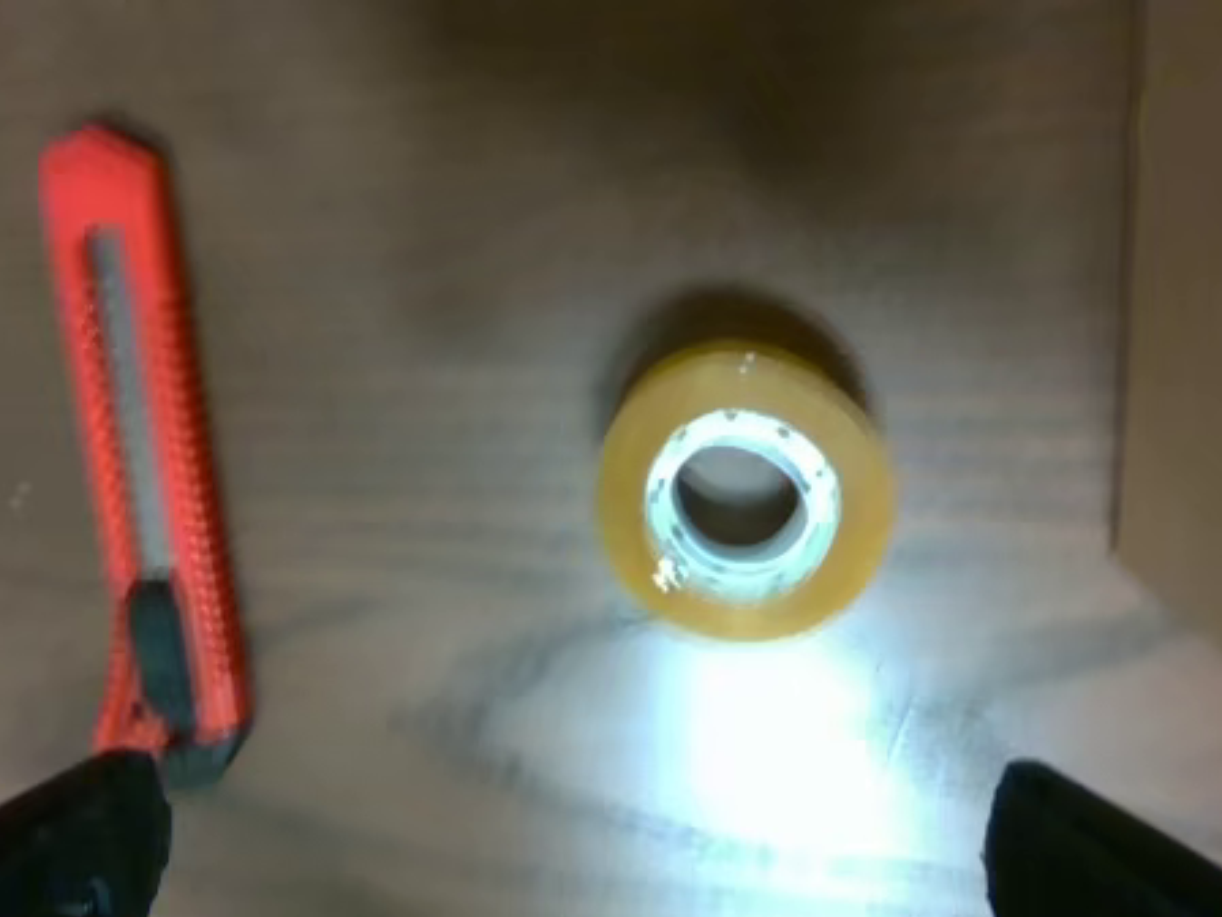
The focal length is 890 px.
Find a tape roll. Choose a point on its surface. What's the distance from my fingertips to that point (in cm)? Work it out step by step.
Where the fingertips would meet: at (561, 805), depth ~ 9.5 cm
Tape roll: at (733, 395), depth ~ 15.8 cm
Ahead = object depth - fingertip depth = 15.8 - 9.5 = 6.3 cm
Right of the fingertips ~ 3.0 cm
Down from the fingertips ~ -5.1 cm
Total distance = sqrt(ahead**2 + right**2 + down**2) = sqrt(6.3**2 + 3.0**2 + (-5.1)**2) = 8.6 cm
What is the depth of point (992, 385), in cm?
16.9
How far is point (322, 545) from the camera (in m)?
0.198
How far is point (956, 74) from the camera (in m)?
0.155
